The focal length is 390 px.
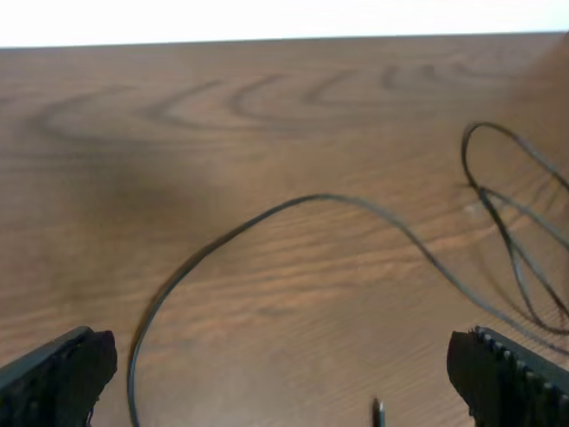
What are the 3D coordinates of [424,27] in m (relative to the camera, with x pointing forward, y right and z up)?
(0.633, 0.232, 0.307)

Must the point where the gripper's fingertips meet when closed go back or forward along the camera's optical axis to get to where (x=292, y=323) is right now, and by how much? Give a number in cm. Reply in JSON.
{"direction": "forward", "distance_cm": 27.5}

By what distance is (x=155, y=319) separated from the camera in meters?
0.335

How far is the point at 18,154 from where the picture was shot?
0.360 meters

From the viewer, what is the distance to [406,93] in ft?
1.872

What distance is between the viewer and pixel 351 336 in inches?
15.08

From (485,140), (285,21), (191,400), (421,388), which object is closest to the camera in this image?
(191,400)

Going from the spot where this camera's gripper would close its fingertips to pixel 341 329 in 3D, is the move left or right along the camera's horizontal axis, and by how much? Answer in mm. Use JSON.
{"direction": "right", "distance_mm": 58}

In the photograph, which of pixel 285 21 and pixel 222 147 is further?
pixel 285 21

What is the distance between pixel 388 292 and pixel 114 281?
27.5 centimetres

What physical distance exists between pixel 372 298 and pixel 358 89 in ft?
0.972

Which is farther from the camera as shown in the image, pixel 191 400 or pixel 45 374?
pixel 191 400

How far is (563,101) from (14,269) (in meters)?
0.864

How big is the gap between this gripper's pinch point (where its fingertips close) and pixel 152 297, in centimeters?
27.6

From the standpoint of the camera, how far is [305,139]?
474 millimetres

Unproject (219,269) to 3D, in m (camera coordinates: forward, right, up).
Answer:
(0.371, -0.062, -0.054)

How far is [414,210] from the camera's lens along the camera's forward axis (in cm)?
47.7

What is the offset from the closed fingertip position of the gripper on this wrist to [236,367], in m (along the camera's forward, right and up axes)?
(0.243, -0.042, -0.101)

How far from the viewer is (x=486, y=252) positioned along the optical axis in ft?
1.591

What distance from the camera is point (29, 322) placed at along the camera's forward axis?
1.002 ft

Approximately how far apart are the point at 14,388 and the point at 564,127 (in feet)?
2.685

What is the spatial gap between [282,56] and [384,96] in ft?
0.511

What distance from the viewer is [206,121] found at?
44.1 centimetres

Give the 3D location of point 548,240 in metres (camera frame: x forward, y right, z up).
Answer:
(0.528, 0.365, -0.037)

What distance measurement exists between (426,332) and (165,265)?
27.8cm

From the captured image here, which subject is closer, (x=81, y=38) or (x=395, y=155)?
(x=81, y=38)

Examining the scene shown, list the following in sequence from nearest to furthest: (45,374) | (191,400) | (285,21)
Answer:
(45,374) < (191,400) < (285,21)
